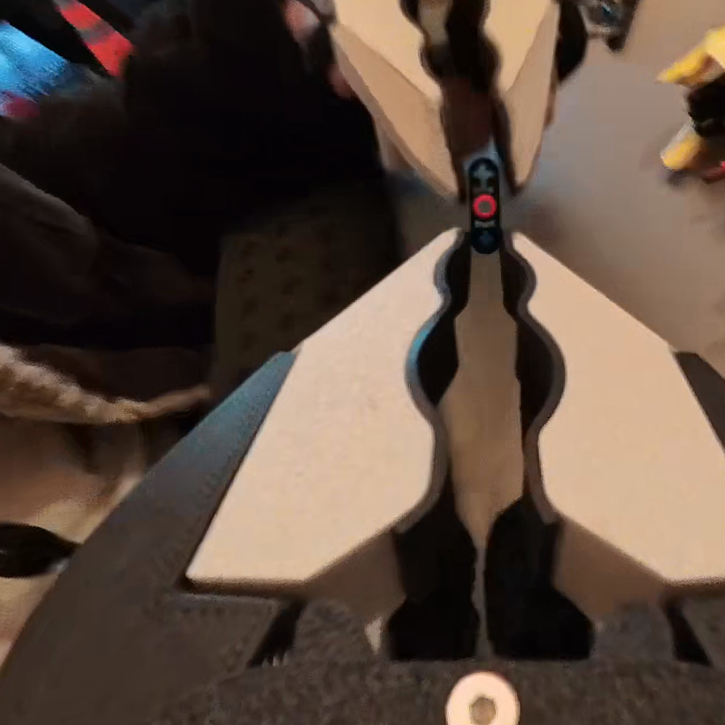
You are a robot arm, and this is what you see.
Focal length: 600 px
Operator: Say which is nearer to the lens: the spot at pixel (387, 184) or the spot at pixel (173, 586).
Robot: The spot at pixel (173, 586)
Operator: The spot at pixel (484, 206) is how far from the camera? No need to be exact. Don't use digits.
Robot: Fourteen centimetres
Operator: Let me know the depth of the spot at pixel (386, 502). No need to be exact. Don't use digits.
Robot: Seven centimetres
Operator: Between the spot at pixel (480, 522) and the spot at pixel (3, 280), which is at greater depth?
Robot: The spot at pixel (3, 280)
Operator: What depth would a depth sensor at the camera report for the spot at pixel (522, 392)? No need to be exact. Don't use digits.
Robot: Twenty-one centimetres
